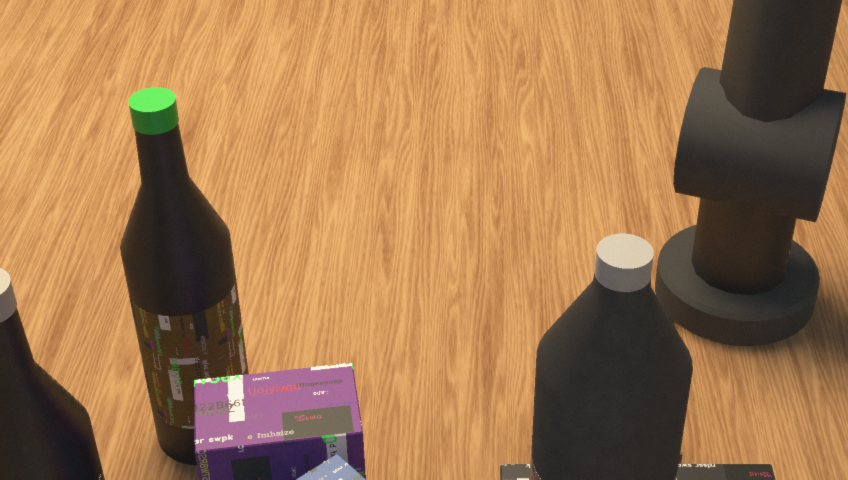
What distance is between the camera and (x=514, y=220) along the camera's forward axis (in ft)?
4.048

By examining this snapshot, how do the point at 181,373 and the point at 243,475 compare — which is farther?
the point at 181,373

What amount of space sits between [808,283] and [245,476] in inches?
21.12

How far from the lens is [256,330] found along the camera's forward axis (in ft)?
3.662

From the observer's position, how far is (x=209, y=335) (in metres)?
0.923

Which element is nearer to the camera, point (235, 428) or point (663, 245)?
point (235, 428)

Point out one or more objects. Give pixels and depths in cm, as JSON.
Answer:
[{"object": "bottle", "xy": [611, 378], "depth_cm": 70.5}]

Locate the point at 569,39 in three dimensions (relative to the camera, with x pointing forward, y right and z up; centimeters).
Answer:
(150.5, 16.7, 23.0)

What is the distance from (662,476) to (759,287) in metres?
0.375

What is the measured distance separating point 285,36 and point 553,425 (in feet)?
2.903

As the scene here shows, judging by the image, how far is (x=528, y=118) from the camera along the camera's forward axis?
4.507ft

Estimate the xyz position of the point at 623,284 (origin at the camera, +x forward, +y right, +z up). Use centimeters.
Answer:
(68.9, 10.5, -2.3)

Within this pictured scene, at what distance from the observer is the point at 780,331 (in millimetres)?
1083

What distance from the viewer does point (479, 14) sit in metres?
1.556

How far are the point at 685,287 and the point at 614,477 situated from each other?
389mm

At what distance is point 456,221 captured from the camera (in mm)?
1234

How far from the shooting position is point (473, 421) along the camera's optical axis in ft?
3.372

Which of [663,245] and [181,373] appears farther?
[663,245]
